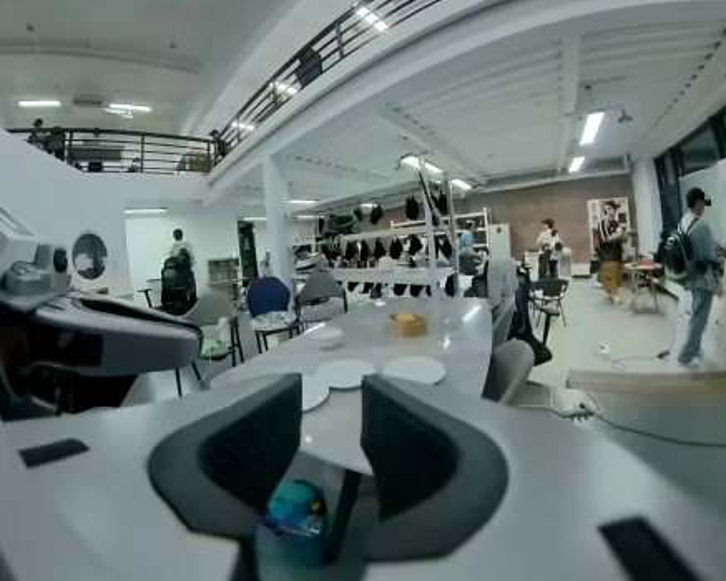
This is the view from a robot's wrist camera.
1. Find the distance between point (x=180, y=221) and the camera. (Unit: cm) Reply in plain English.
Point (x=180, y=221) appears at a camera distance of 394.0 cm.
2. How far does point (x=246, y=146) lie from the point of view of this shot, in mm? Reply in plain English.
Point (x=246, y=146) is at a depth of 2936 mm.
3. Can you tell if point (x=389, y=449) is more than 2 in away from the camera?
Yes.
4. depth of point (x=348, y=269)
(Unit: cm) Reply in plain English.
The range from the camera to point (x=348, y=269) is 286.8 cm.
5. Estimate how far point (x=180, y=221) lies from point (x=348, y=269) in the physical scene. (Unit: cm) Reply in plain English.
The direct distance between point (x=348, y=269) and point (x=180, y=221) works out to 367.1 cm.
